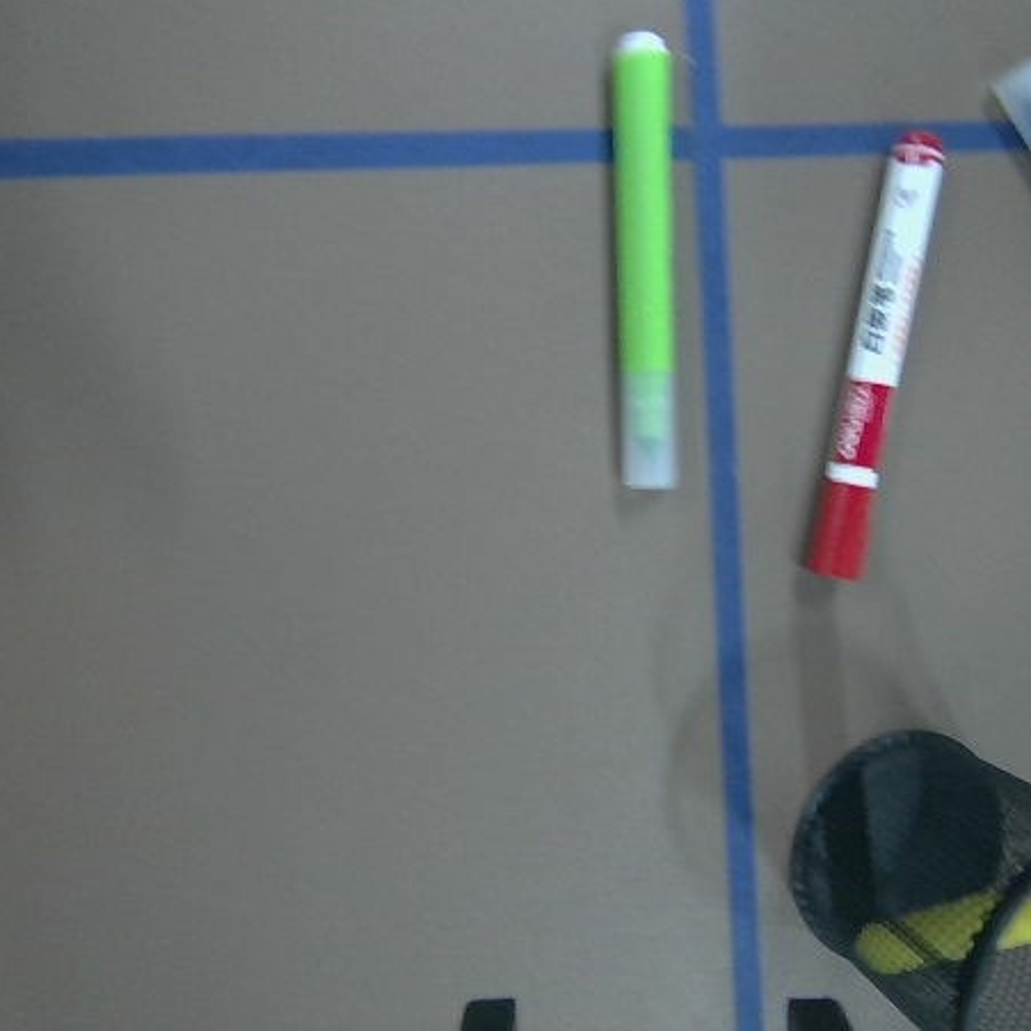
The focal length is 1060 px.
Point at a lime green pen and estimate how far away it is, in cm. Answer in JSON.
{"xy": [638, 60], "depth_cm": 30.6}
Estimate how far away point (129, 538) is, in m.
0.288
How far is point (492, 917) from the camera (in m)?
0.325
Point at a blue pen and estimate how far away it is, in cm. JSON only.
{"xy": [1025, 92], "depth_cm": 34.6}
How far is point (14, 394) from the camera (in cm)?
27.7
